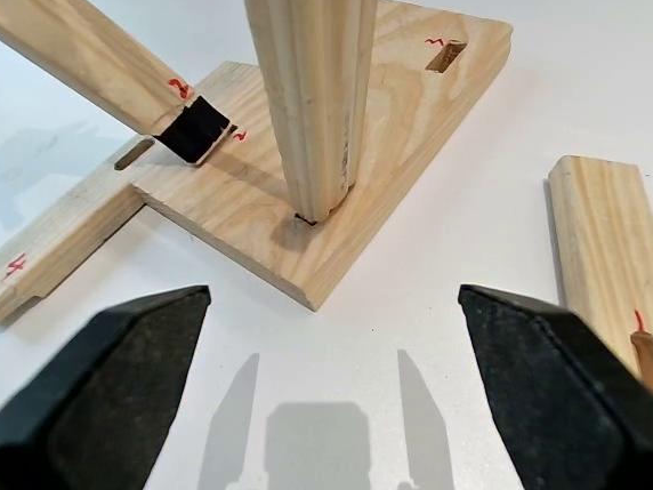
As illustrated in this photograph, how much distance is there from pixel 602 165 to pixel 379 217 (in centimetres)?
11.2

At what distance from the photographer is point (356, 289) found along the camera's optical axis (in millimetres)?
178

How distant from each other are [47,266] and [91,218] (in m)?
0.036

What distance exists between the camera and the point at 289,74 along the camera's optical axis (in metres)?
0.108

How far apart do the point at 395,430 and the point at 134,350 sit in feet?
0.376

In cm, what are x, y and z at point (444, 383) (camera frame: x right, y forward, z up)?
(5.2, 14.7, -6.1)

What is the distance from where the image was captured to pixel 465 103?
0.738ft

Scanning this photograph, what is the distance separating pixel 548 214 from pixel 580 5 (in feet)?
0.743

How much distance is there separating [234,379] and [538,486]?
0.132 m

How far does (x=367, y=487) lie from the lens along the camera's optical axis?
0.427ft

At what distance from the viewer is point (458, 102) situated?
0.215 meters

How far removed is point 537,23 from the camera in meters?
0.286

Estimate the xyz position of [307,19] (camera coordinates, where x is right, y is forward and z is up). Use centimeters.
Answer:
(-0.5, 9.4, 5.7)

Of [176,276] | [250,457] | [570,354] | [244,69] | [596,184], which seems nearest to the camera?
[570,354]

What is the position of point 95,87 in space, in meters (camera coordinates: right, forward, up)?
(-0.108, 0.170, 0.073)

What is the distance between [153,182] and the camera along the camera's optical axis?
214 millimetres

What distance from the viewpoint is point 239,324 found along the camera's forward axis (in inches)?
6.95

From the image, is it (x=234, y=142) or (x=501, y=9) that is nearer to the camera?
(x=234, y=142)

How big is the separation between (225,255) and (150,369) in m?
0.133

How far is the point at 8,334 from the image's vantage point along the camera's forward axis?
0.195m

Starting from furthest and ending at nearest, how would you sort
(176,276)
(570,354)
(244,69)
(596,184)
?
1. (244,69)
2. (176,276)
3. (596,184)
4. (570,354)

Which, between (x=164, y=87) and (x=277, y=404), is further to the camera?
(x=164, y=87)
